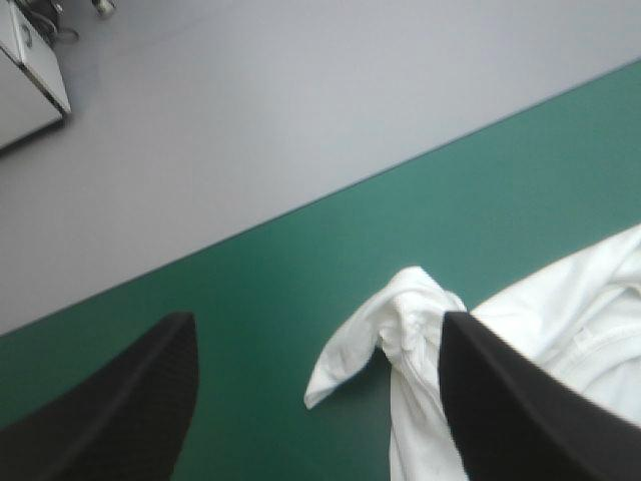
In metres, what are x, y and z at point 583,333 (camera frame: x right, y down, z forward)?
(0.213, 0.094, 0.400)

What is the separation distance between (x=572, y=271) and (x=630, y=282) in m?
0.04

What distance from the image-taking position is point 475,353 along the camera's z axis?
96 mm

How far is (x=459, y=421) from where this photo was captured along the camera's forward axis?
106mm

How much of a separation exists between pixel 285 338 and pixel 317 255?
0.288ft

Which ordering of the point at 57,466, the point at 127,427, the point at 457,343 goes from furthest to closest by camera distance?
the point at 457,343, the point at 127,427, the point at 57,466

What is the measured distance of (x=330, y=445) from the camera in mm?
411

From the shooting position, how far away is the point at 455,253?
46.9 cm

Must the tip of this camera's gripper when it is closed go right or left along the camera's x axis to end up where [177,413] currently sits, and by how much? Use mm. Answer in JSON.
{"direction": "left", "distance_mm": 31}

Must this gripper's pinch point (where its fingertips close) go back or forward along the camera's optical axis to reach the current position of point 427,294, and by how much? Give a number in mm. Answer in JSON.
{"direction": "forward", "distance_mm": 296}

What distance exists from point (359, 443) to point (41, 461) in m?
0.39

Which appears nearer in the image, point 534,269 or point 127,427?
point 127,427

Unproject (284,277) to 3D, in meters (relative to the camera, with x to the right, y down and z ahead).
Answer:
(-0.032, 0.061, 0.492)

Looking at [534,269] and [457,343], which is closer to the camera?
[457,343]

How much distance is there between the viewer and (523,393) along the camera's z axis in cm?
8.1

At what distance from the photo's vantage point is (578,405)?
0.08 meters

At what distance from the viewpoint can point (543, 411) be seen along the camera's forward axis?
2.99 inches

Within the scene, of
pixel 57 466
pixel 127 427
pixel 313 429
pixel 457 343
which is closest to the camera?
pixel 57 466

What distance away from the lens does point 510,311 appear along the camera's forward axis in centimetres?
41.0

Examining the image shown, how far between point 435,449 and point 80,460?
377mm

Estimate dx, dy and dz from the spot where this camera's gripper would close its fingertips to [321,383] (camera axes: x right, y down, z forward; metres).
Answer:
(0.002, 0.107, 0.290)

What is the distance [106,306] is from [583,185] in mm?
487

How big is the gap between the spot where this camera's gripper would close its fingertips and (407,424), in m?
0.32

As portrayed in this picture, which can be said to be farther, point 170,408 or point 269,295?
point 269,295

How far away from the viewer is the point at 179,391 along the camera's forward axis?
0.11m

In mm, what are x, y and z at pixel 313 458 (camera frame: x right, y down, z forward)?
(-2, 199, 409)

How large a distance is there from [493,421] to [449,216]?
412 millimetres
